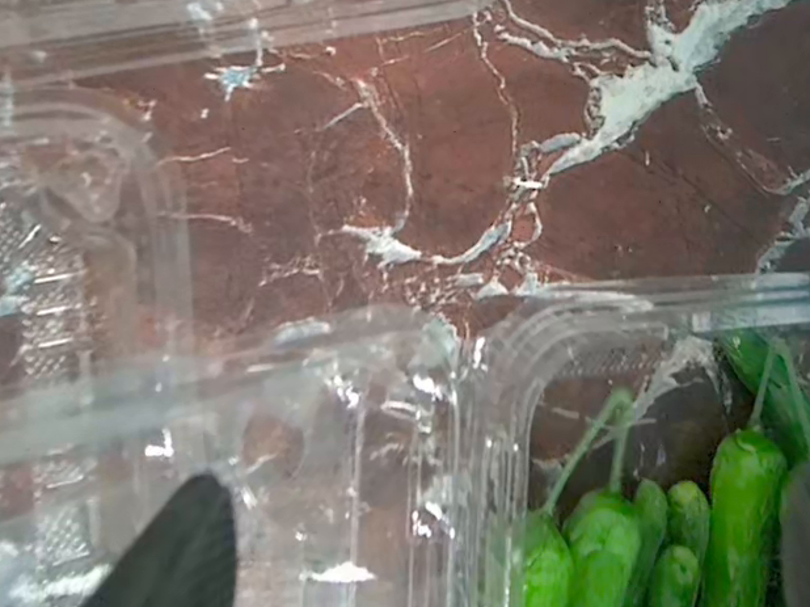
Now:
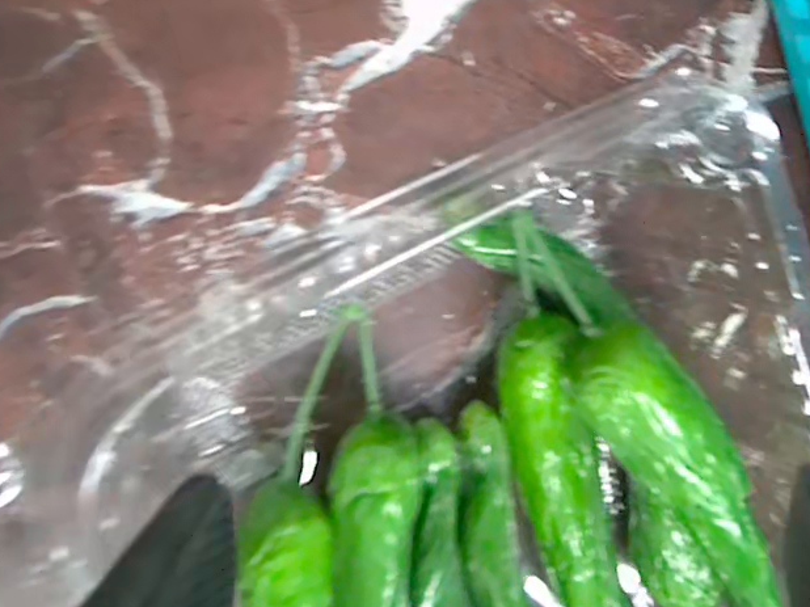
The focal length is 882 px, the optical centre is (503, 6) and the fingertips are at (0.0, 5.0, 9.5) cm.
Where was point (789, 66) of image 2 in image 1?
out of view
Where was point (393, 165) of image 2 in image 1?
[581, 243]
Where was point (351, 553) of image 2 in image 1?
[580, 597]
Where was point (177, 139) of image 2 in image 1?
[418, 196]
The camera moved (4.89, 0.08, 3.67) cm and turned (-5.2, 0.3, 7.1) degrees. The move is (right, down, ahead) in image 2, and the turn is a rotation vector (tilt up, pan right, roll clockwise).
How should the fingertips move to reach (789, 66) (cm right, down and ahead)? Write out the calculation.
In image 1: out of view, so can't triangulate
Estimated depth ~ 22.7 cm
Right of the camera = (x - centre x) * depth / focal length = (789 - 503) * 22.7 / 882 = 7.4 cm
Down from the camera = (y - centre y) * depth / focal length = (66 - 6) * 22.7 / 882 = 1.5 cm
From the fingertips = (right, down, depth) - fingertips = (7.4, 1.5, 22.7) - (0.0, 5.0, 9.5) = (7.4, -3.5, 13.2) cm
Would closing now pinch that exact spot? no
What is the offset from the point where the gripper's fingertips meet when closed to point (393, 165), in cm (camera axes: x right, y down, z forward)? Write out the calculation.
In image 1: (581, 243)
Lens distortion: small
Corrected for the turn = (581, 243) rotated by (5.2, -0.3, -7.1) degrees = (598, 148)
Shift in x = 598 - 393 = 205 px
Pixels from centre = 598 - 503 = 95 px
Depth = (focal length * move right - pixels from centre * move ahead) / shift = (882 * 4.89 - 95 * 3.67) / 205 = (4312.98 - 348.65) / 205 = 3964.33 / 205 = 19.3 cm
Right of the camera ~ -2.4 cm
Down from the camera ~ 3.3 cm
From the fingertips = (right, down, depth) - fingertips = (-2.4, 3.3, 19.3) - (0.0, 5.0, 9.5) = (-2.4, -1.7, 9.8) cm
Would closing now pinch that exact spot? no
